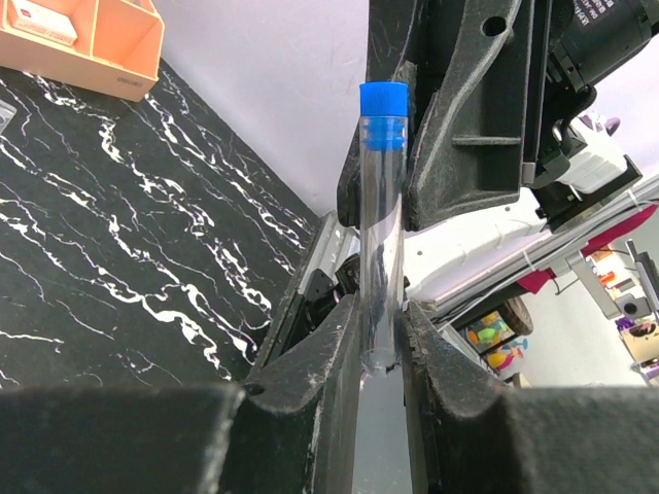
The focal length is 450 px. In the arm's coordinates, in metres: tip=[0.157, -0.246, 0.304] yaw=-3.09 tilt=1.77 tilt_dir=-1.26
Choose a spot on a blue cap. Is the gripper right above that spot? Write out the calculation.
Blue cap: pixel (383, 95)
Going straight down, the gripper lands: below the picture
Gap right in the picture ≈ -0.053 m
Gap up in the picture ≈ -0.002 m
Picture right, in the arm's axes = (cos(yaw), sin(yaw)) = (cos(-3.09), sin(-3.09)) = (-0.999, -0.052)
Picture up, in the arm's axes = (-sin(yaw), cos(yaw)) = (0.052, -0.999)
Move = gap right × picture right + gap up × picture up = -0.053 × (-0.999, -0.052) + (-0.002) × (0.052, -0.999) = (0.053, 0.005) m
New position = tip + move = (0.157, -0.246) + (0.053, 0.005) = (0.210, -0.241) m
Length of the move = √(0.053² + 0.005²) = 0.053 m
Lined up (within 0.02 m)? 0.053 ≥ 0.02, so no
